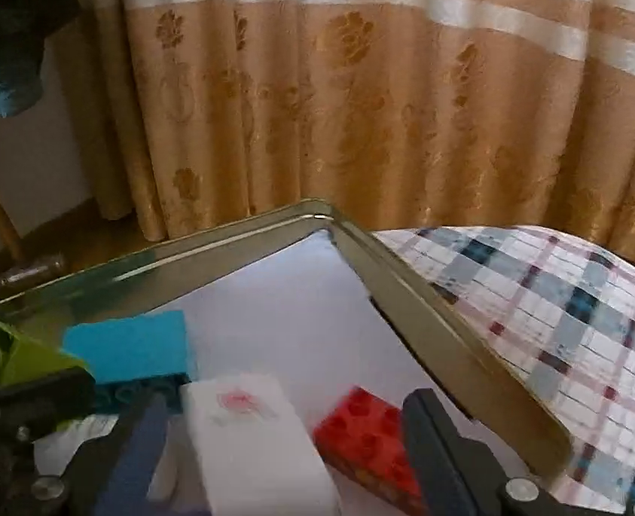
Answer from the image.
**Identify the one closer to the camera: the surface at (532, 396) or the green block @ (13, 360).**
The closer one is the green block @ (13, 360).

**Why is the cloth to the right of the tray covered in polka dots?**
The cloth has a plaid check pattern, not polka dots.

**Which is the far one, the surface at (256, 389) or the white box @ (258, 462)?**
The surface at (256, 389) is the farther one.

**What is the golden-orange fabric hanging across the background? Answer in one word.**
Curtain

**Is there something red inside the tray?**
Yes, there is a red block in the tray.

